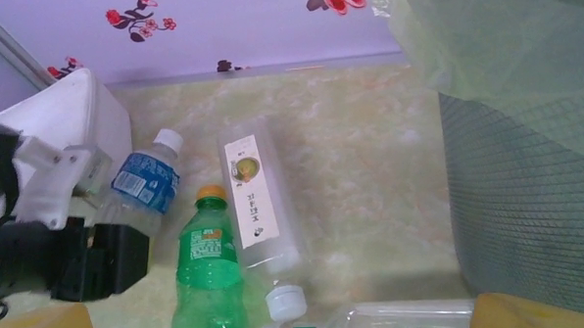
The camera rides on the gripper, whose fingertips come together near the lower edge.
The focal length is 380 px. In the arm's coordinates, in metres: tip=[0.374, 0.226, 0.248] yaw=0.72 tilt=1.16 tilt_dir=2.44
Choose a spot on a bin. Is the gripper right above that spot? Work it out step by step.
Bin: at (520, 198)
Where the gripper would land: below the image
Offset right in the image ≈ 0.078 m
Offset up in the image ≈ 0.048 m
Image right, in the arm's axes = (cos(yaw), sin(yaw)) = (cos(0.72), sin(0.72)) = (0.752, 0.659)
Image up, in the arm's axes = (-sin(yaw), cos(yaw)) = (-0.659, 0.752)
Move = offset right · image right + offset up · image up = 0.078 · (0.752, 0.659) + 0.048 · (-0.659, 0.752) = (0.027, 0.087) m
Target = tip + move = (0.374, 0.226) + (0.027, 0.087) = (0.401, 0.313) m
Length of the move = √(0.027² + 0.087²) = 0.091 m
Lined up (within 0.02 m)? 0.091 ≥ 0.02, so no
